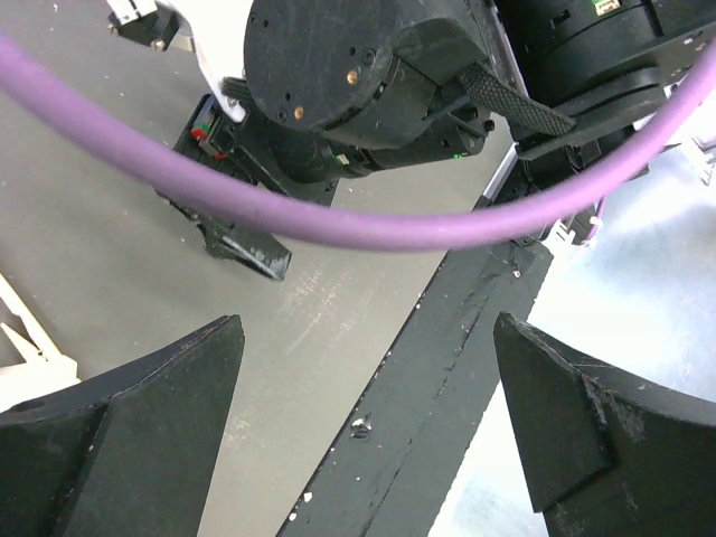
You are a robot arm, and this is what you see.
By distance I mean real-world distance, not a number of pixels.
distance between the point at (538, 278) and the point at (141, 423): 459mm
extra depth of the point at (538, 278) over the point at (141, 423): 394mm
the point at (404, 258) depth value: 415mm
